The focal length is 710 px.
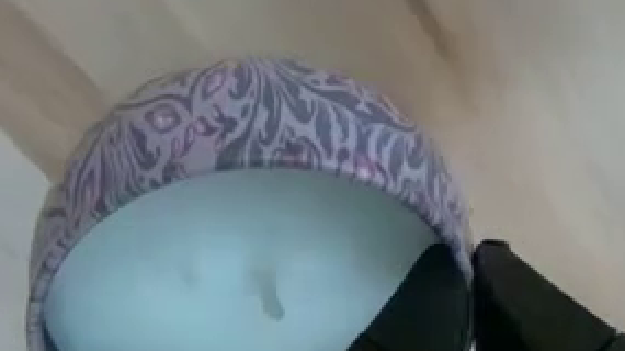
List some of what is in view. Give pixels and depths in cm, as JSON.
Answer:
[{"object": "small patterned candle cup", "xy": [242, 242], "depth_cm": 10.9}]

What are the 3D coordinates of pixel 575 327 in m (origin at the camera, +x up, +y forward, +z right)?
(-0.017, 0.074, 0.028)

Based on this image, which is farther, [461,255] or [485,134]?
[485,134]

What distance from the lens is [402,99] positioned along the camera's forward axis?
13.5 cm

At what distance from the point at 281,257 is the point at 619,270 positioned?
80 mm

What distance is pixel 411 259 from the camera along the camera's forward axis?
0.356 ft

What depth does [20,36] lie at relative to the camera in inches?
5.55

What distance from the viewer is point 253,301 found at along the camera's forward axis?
115 mm

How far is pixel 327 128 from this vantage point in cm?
9.5

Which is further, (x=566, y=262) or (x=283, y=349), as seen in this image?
(x=566, y=262)

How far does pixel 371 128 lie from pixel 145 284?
0.041 m

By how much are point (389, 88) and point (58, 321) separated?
0.068 meters

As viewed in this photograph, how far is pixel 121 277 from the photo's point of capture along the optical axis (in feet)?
0.357

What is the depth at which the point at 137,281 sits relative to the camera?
0.110 metres

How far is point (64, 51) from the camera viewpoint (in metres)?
0.141

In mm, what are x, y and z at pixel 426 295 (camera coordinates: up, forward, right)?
(-14, 85, 14)

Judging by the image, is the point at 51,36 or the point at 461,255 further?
the point at 51,36

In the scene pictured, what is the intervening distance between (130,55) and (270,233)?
5.2 centimetres
